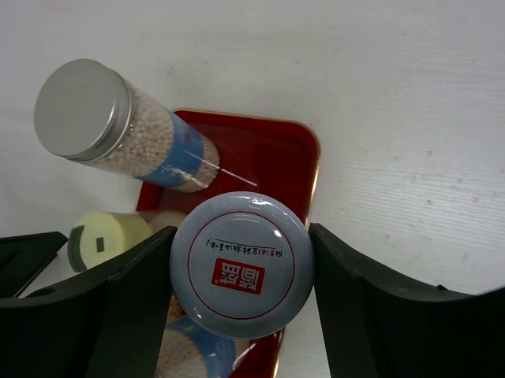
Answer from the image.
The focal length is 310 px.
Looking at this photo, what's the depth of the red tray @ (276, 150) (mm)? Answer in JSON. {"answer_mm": 292}
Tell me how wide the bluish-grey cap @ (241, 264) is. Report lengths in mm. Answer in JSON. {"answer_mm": 58}
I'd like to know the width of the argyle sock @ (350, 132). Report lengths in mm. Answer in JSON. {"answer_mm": null}
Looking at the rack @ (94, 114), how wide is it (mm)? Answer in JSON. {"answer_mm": null}
